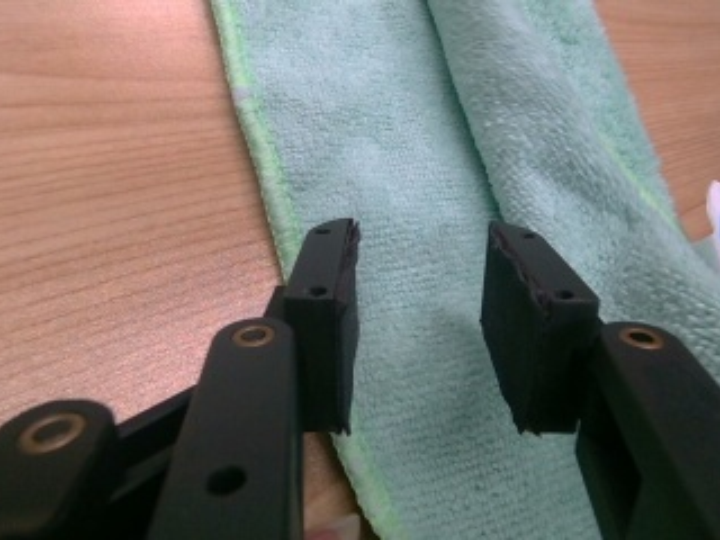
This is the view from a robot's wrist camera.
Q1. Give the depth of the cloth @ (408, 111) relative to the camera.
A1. 14.0 cm.

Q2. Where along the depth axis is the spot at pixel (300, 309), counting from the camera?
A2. 7.5 cm.

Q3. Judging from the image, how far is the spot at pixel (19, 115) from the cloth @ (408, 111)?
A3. 9.5 cm.

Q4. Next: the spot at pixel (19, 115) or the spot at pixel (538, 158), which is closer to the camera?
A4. The spot at pixel (19, 115).

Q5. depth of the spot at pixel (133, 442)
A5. 6.5 cm.

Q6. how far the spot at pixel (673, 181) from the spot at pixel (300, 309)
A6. 15.6 cm.

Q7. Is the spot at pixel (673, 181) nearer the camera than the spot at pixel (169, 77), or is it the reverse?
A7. The spot at pixel (169, 77).

